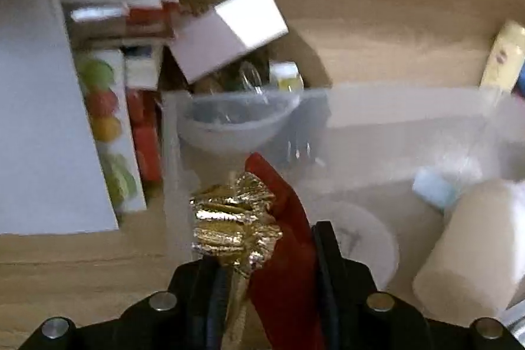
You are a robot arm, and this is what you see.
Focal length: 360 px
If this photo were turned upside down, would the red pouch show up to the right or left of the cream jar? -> right
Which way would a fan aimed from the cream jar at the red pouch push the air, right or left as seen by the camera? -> left
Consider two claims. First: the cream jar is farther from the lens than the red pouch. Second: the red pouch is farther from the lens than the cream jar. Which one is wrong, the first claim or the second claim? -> the second claim
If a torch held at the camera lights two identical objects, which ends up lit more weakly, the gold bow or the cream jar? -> the cream jar
